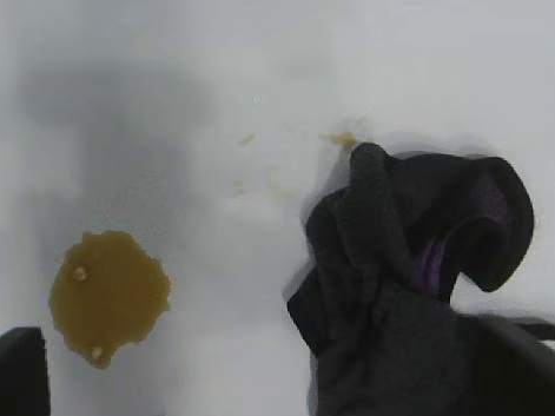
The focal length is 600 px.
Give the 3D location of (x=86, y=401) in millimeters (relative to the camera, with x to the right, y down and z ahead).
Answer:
(-90, 91, 281)

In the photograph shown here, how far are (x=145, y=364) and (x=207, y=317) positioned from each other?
38 millimetres

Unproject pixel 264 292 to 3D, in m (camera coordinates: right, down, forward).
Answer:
(-0.006, 0.037, 0.263)

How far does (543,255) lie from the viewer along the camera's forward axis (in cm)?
23.9

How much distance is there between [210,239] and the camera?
0.270 metres

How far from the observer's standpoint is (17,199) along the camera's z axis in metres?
0.295

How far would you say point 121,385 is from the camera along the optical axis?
27.7 centimetres

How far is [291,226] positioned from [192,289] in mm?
54

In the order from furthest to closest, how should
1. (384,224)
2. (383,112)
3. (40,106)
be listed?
1. (40,106)
2. (383,112)
3. (384,224)

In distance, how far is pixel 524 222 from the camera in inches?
9.22

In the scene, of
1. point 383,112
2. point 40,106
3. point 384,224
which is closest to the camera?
point 384,224

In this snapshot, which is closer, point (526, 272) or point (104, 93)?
point (526, 272)

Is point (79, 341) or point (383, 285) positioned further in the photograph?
point (79, 341)

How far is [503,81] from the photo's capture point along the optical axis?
246 millimetres

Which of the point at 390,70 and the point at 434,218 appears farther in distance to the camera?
the point at 390,70

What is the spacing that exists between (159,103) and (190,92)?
16 millimetres

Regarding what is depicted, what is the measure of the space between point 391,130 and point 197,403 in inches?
5.75

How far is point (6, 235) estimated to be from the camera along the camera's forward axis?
295 mm

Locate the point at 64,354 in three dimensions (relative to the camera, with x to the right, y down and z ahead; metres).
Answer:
(-0.102, 0.070, 0.285)

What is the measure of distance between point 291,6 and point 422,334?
149 mm

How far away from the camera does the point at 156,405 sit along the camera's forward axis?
0.272m

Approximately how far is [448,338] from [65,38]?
0.729 ft

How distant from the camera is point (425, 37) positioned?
25.4 centimetres
